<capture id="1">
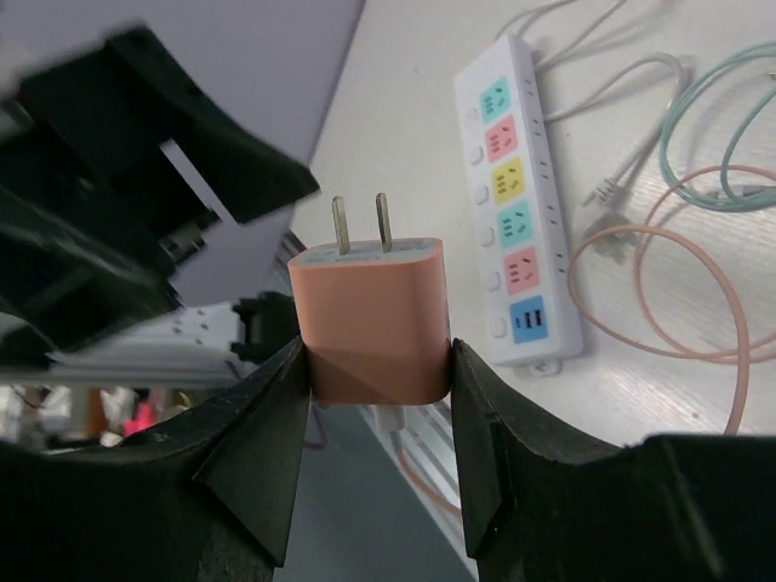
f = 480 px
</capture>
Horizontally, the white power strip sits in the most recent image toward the right.
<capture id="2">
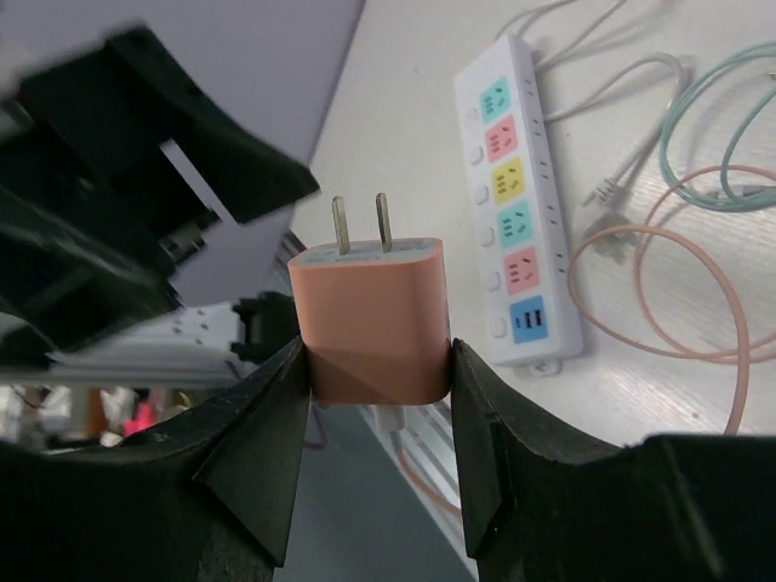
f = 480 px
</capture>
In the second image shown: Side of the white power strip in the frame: right.
